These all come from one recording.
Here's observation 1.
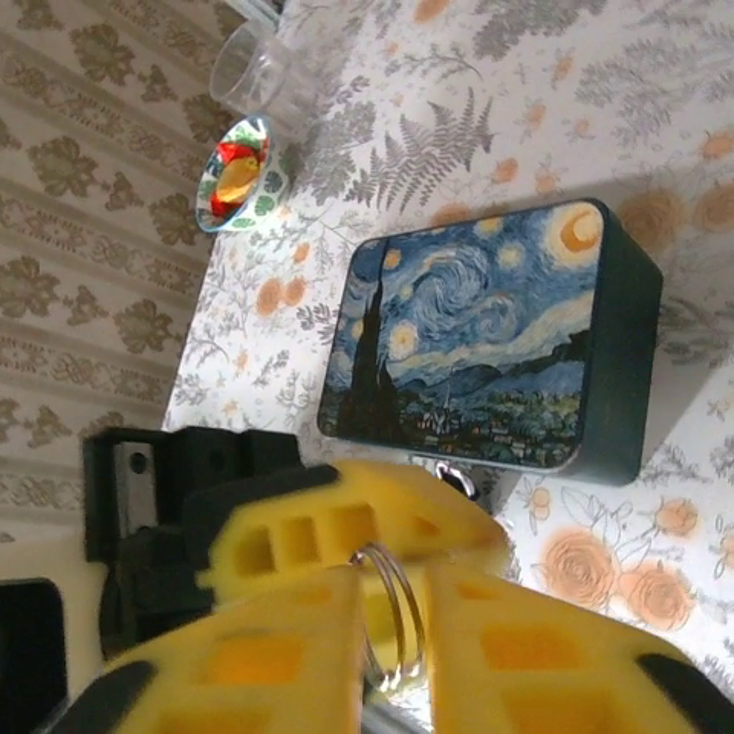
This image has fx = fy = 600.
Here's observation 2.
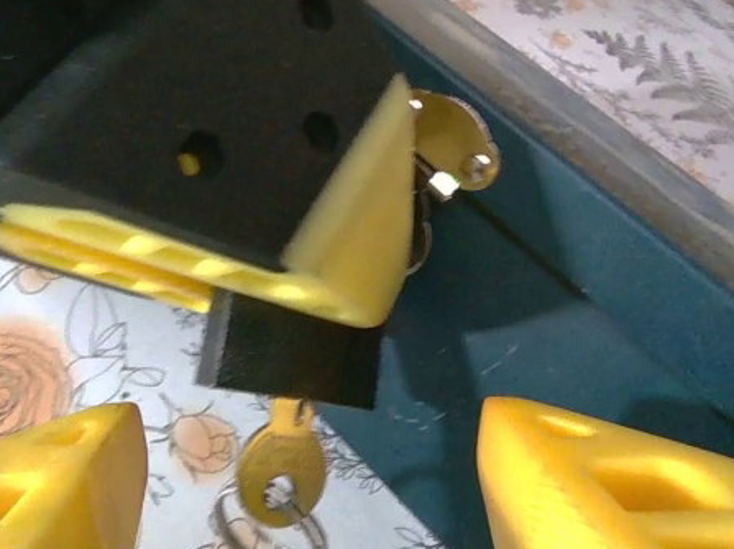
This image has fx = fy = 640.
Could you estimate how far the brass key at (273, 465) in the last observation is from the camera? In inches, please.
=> 4.2 in.
